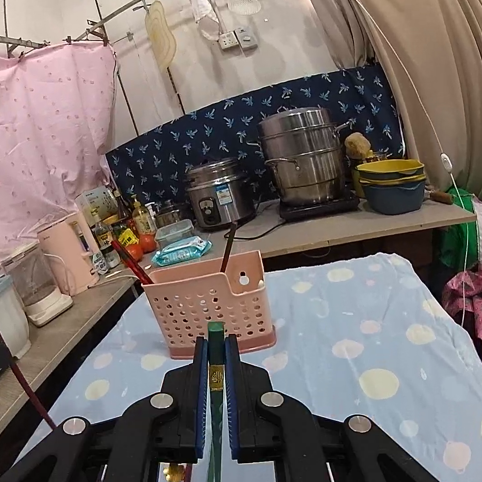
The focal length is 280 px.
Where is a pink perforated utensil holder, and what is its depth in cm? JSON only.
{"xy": [190, 295], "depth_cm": 42.0}
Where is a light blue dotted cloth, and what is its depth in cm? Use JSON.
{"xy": [365, 340], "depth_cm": 37.9}
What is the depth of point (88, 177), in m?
1.255
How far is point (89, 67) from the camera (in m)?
1.050
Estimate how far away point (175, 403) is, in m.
0.075
